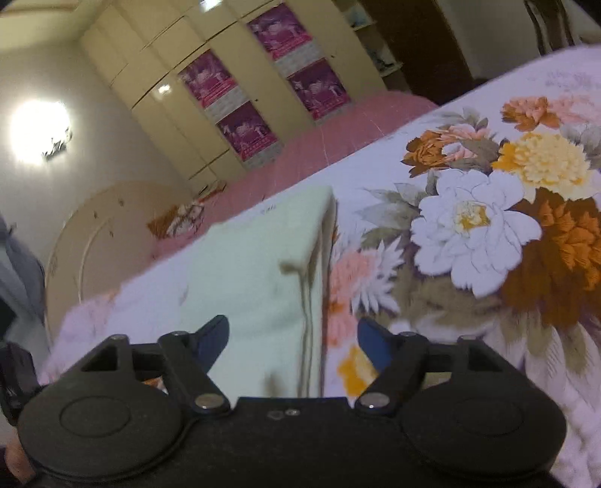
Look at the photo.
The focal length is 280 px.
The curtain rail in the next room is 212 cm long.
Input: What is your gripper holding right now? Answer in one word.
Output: Nothing
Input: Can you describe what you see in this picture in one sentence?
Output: A folded pale cloth lies on a bed with a floral sheet, with a cream wardrobe and a lit wall lamp behind it, and my black gripper is in the foreground.
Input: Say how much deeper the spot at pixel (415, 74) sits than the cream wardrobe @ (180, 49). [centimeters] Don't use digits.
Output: forty-eight centimetres
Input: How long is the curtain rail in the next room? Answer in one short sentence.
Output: The curtain rail is 212 cm long.
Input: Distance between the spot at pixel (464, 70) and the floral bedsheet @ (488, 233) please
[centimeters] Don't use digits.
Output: three hundred thirty-four centimetres
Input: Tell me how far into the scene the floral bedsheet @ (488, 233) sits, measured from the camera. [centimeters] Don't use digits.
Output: eighteen centimetres
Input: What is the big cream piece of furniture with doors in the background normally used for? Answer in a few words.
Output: Storing clothes
